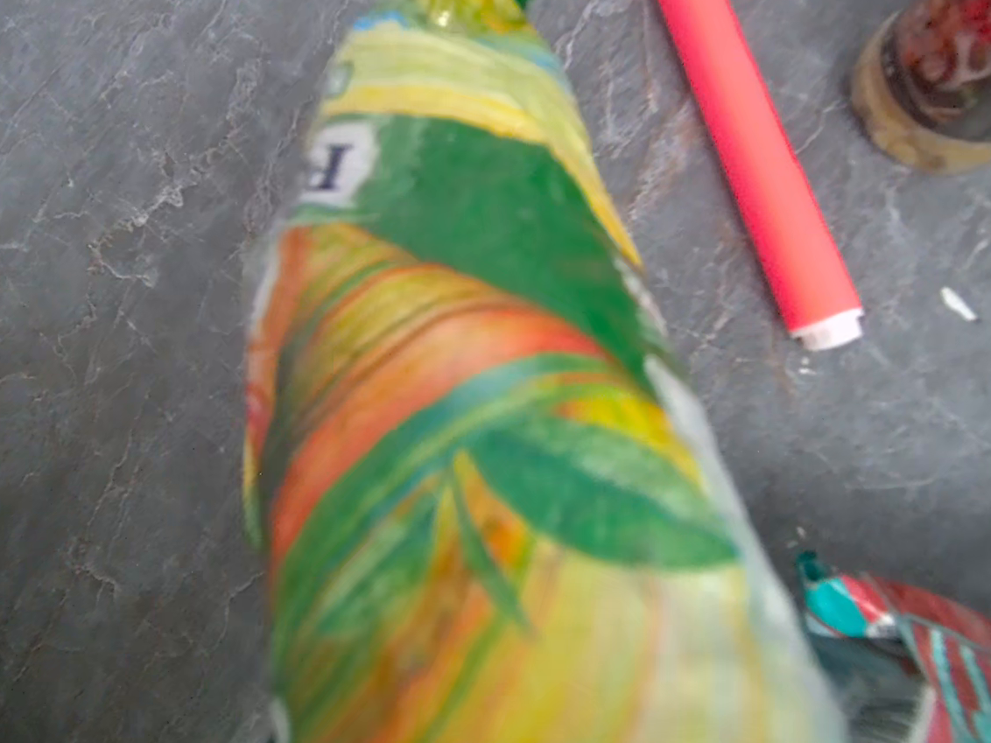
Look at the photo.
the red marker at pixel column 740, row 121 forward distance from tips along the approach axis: 3.4 inches
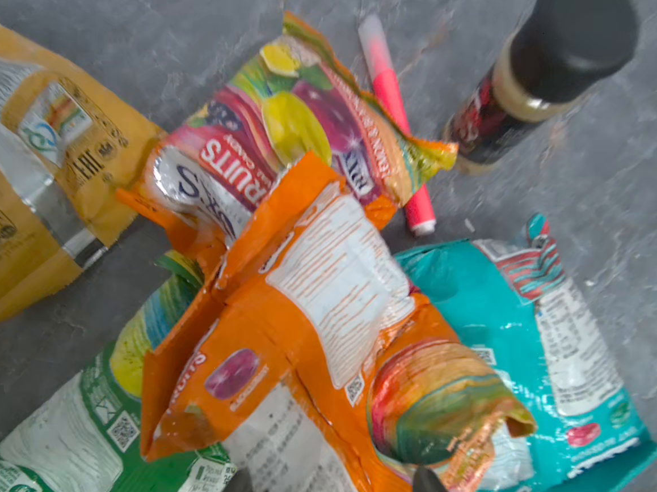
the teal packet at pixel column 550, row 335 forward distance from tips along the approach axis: 3.5 inches
